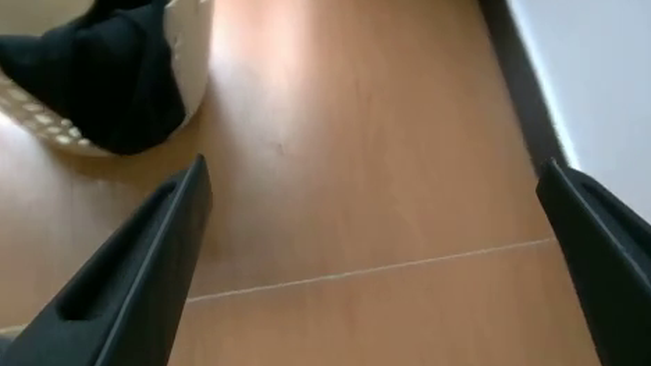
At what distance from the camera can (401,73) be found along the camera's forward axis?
87.5cm

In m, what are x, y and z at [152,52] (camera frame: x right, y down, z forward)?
(-0.163, -0.123, 0.432)

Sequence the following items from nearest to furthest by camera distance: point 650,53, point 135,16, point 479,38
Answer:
point 135,16
point 650,53
point 479,38

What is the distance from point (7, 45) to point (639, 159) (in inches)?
31.60

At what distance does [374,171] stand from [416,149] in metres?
0.094

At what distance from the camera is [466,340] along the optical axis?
69.8cm

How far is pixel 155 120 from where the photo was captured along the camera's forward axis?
476 millimetres

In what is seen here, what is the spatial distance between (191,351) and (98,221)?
24.6 centimetres

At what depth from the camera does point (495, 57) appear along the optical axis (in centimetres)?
92.0

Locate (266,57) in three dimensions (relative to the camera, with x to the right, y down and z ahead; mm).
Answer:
(-109, -233, 847)

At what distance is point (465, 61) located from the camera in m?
0.907

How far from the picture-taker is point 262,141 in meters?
0.782

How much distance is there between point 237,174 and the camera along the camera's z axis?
29.61 inches

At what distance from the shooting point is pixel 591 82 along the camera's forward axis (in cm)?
71.6

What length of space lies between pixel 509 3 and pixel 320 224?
1.873 feet

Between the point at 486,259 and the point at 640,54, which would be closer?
the point at 640,54

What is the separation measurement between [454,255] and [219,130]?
17.92 inches

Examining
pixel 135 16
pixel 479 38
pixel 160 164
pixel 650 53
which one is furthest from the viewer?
pixel 479 38

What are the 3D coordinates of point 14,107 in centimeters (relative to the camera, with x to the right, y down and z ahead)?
(-38.1, -9.2, 56.0)

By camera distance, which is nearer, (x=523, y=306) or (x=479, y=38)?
(x=523, y=306)

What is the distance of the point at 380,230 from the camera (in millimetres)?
752

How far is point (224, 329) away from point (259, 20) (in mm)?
574
